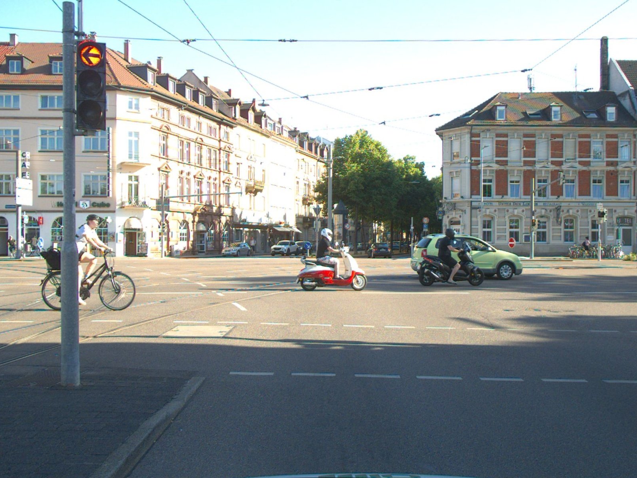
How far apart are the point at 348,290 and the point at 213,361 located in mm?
10096

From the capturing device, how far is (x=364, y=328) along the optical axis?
10.4 metres

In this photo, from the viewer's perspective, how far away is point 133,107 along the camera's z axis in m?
58.3

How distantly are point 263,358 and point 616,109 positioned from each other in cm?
5825

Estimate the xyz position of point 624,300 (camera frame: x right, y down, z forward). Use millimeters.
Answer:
(7407, 1411, 15378)

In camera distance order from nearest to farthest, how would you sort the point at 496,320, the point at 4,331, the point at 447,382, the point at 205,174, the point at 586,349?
the point at 447,382 < the point at 586,349 < the point at 4,331 < the point at 496,320 < the point at 205,174

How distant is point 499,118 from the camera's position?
6276 cm

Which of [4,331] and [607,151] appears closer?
[4,331]

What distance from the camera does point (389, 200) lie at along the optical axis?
69419 mm

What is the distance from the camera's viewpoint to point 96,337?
9.05 meters

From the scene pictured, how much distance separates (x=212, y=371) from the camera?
7.06m

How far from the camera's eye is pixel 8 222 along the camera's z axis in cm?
5838

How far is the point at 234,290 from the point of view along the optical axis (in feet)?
54.8

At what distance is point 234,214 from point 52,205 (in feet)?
76.0

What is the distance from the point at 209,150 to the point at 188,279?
52357 millimetres

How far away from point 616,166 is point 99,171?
46308 millimetres

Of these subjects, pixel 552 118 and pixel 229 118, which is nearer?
pixel 552 118

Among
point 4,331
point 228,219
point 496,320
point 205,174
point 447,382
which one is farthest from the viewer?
point 228,219

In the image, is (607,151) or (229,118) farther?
(229,118)

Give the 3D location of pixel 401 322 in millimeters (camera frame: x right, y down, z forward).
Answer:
(1466, 1386, 11256)

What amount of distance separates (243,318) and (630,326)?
22.3 ft

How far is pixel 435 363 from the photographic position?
25.3 feet

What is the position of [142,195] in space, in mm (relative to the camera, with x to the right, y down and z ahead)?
(-15982, -3724, 58730)
